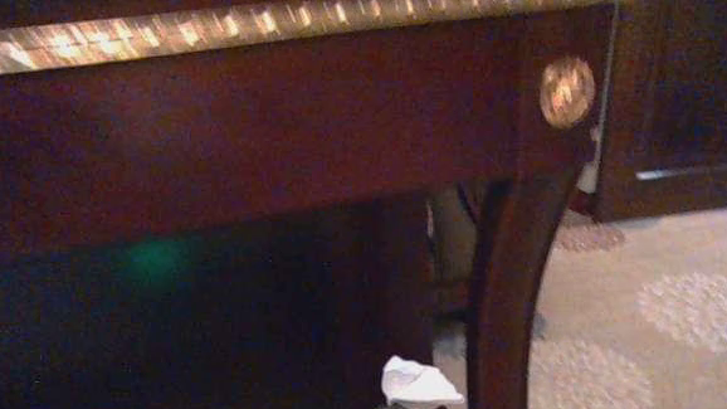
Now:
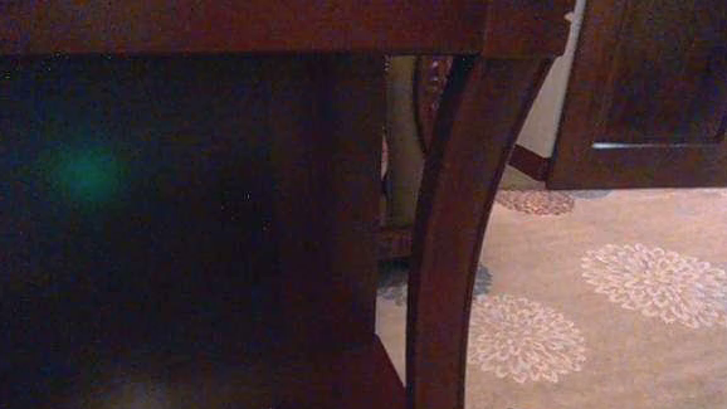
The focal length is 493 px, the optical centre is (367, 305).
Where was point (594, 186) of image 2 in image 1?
[643, 216]
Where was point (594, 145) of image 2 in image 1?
[638, 176]
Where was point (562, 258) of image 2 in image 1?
[617, 296]
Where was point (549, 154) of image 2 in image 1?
[593, 189]
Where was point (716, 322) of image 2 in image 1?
out of view
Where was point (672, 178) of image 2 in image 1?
[726, 199]
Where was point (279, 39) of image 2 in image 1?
[341, 192]
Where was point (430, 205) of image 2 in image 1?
[482, 298]
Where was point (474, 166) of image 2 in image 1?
[521, 261]
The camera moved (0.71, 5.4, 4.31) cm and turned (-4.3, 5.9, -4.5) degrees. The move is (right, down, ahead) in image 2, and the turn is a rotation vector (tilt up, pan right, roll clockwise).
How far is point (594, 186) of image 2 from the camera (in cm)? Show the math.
Same point in image 1: (643, 216)
Lens distortion: small
Without the rotation = (643, 216) rotated by (4.3, -5.9, 4.5) degrees = (590, 202)
Shift in y = 202 - 186 = 16 px
Pixels from centre = 202 - 305 = -103 px
Depth = (focal length * move down - pixels from centre * move ahead) / shift = (493 * 5.4 - (-103) * 4.31) / 16 = (2662.2 - (-443.93)) / 16 = 3106.13 / 16 = 194.1 cm
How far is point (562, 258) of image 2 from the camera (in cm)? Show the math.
Same point in image 1: (617, 296)
Lens distortion: small
Without the rotation = (617, 296) rotated by (4.3, -5.9, 4.5) degrees = (558, 277)
Shift in y = 277 - 258 = 19 px
Pixels from centre = 277 - 305 = -28 px
Depth = (focal length * move down - pixels from centre * move ahead) / shift = (493 * 5.4 - (-28) * 4.31) / 19 = (2662.2 - (-120.68)) / 19 = 2782.88 / 19 = 146.5 cm
